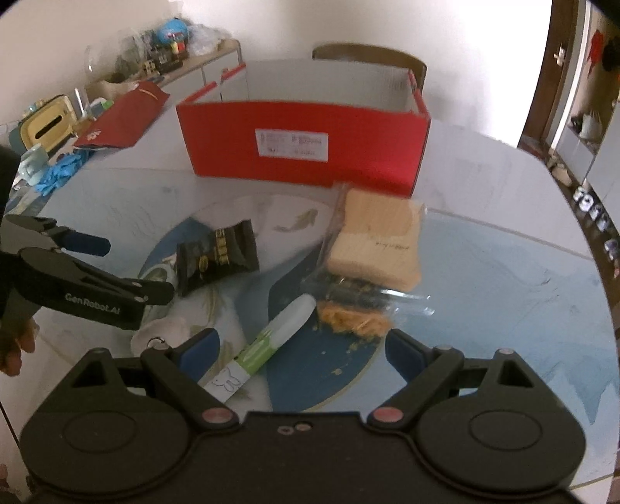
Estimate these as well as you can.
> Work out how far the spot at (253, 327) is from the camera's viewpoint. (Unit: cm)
22.4
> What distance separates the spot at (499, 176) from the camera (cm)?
34.9
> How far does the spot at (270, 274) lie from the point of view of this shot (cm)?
25.5
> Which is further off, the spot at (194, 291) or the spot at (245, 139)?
spot at (245, 139)
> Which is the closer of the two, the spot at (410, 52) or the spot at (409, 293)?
spot at (409, 293)
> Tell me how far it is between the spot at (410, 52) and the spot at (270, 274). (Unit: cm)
110.3
